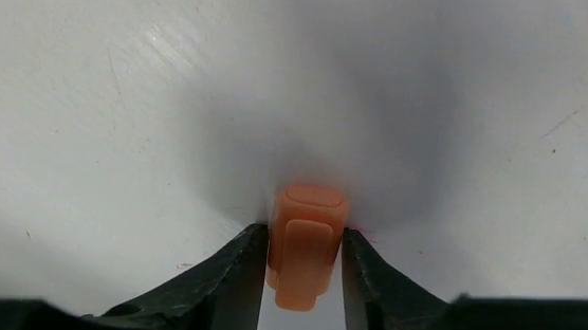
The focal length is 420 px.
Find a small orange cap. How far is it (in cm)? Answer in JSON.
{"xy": [310, 215], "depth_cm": 13.3}
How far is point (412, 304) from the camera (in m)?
0.079
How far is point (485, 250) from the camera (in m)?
0.154
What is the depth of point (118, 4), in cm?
11.0
